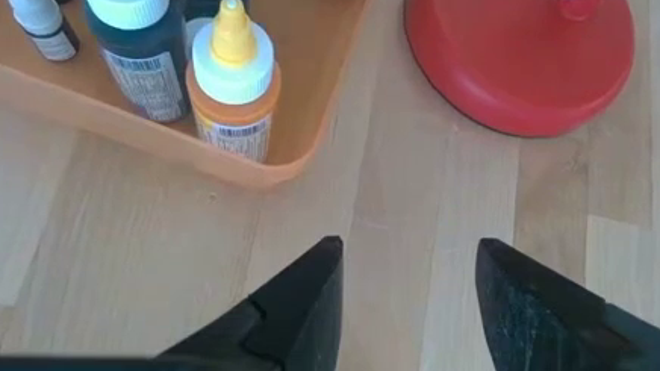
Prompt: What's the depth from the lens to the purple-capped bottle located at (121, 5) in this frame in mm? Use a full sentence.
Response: The camera is 169 millimeters from the purple-capped bottle located at (121, 5).

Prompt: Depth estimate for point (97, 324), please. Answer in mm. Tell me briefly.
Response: 226 millimeters.

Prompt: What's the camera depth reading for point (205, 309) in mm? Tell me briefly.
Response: Roughly 235 millimeters from the viewpoint.

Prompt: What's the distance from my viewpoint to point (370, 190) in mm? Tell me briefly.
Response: Around 266 millimeters.

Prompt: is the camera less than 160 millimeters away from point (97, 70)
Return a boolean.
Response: false

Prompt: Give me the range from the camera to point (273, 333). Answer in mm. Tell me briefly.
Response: Somewhere near 66 millimeters.

